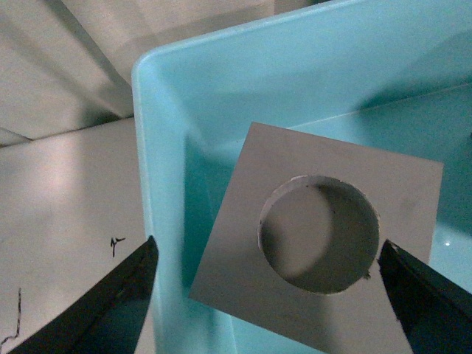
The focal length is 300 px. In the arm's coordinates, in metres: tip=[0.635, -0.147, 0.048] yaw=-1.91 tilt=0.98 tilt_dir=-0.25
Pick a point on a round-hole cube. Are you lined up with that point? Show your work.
Round-hole cube: pixel (317, 244)
Going straight down, the gripper lands at: (263, 258)
Error right in the picture ~ 0.023 m
Error up in the picture ~ 0.006 m
Picture right, in the arm's axes = (cos(yaw), sin(yaw)) = (cos(-1.91), sin(-1.91)) = (-0.333, -0.943)
Picture up, in the arm's axes = (-sin(yaw), cos(yaw)) = (0.943, -0.333)
Move = error right * picture right + error up * picture up = 0.023 * (-0.333, -0.943) + 0.006 * (0.943, -0.333) = (-0.002, -0.024) m
New position = tip + move = (0.635, -0.147) + (-0.002, -0.024) = (0.633, -0.171) m
Length of the move = sqrt((-0.002)**2 + (-0.024)**2) = 0.024 m
Lined up (within 0.02 m)? 0.024 >= 0.02, so no
